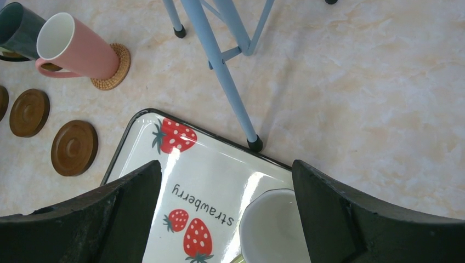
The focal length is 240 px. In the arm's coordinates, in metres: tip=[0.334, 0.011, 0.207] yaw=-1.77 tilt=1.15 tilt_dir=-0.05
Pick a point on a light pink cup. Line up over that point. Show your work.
Light pink cup: at (72, 47)
Where the gripper would land: (271, 181)
Error right in the picture ~ -0.282 m
Error up in the picture ~ 0.199 m
Picture right, in the arm's axes = (cos(yaw), sin(yaw)) = (cos(-1.77), sin(-1.77)) = (-0.198, -0.980)
Picture up, in the arm's axes = (-sin(yaw), cos(yaw)) = (0.980, -0.198)
Move = error right * picture right + error up * picture up = -0.282 * (-0.198, -0.980) + 0.199 * (0.980, -0.198) = (0.251, 0.237) m
Goal = tip + move = (0.334, 0.011) + (0.251, 0.237) = (0.585, 0.248) m
Length of the move = sqrt(0.251**2 + 0.237**2) = 0.345 m
Already lined up (within 0.02 m)? 0.345 >= 0.02, so no
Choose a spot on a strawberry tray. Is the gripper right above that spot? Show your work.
Strawberry tray: at (218, 175)
Where the gripper would land: (271, 181)
Error right in the picture ~ -0.078 m
Error up in the picture ~ 0.010 m
Picture right, in the arm's axes = (cos(yaw), sin(yaw)) = (cos(-1.77), sin(-1.77)) = (-0.198, -0.980)
Picture up, in the arm's axes = (-sin(yaw), cos(yaw)) = (0.980, -0.198)
Move = error right * picture right + error up * picture up = -0.078 * (-0.198, -0.980) + 0.010 * (0.980, -0.198) = (0.025, 0.074) m
Goal = tip + move = (0.334, 0.011) + (0.025, 0.074) = (0.359, 0.085) m
Length of the move = sqrt(0.025**2 + 0.074**2) = 0.078 m
Lined up (within 0.02 m)? 0.078 >= 0.02, so no
